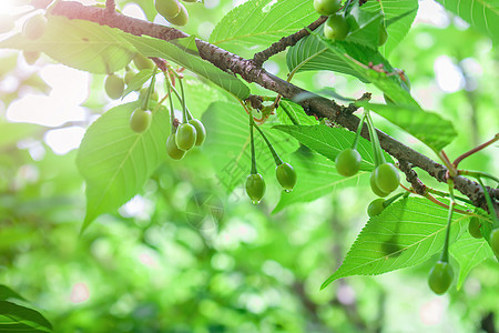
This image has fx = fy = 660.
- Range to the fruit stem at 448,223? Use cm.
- 25 cm
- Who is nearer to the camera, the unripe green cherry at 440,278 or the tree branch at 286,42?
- the unripe green cherry
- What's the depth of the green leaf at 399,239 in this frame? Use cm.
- 28 cm
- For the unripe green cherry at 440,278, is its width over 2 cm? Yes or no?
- no
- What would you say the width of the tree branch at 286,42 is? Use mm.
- 4 mm
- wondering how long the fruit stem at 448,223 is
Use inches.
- 1 in
